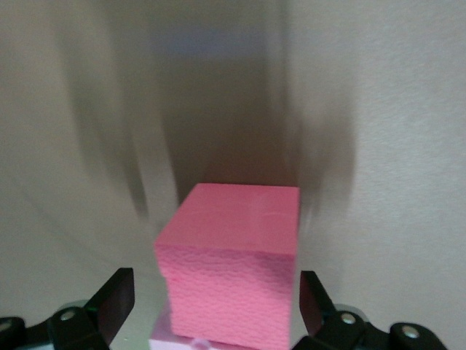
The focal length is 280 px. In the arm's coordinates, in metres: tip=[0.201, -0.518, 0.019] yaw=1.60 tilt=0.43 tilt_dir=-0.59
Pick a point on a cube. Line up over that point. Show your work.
Cube: pixel (231, 273)
Going straight down, the gripper lands at: (217, 284)
Error right in the image: about 0.018 m
Error up in the image: about 0.039 m
Image right, in the arm's axes = (cos(yaw), sin(yaw)) = (cos(1.60), sin(1.60)) = (-0.029, 1.000)
Image up, in the arm's axes = (-sin(yaw), cos(yaw)) = (-1.000, -0.029)
Move = error right * image right + error up * image up = 0.018 * (-0.029, 1.000) + 0.039 * (-1.000, -0.029) = (-0.040, 0.017) m
New position = tip + move = (0.201, -0.518) + (-0.040, 0.017) = (0.161, -0.501) m
Length of the move = sqrt((-0.040)^2 + 0.017^2) = 0.043 m
Already lined up (within 0.02 m)? 0.043 >= 0.02, so no
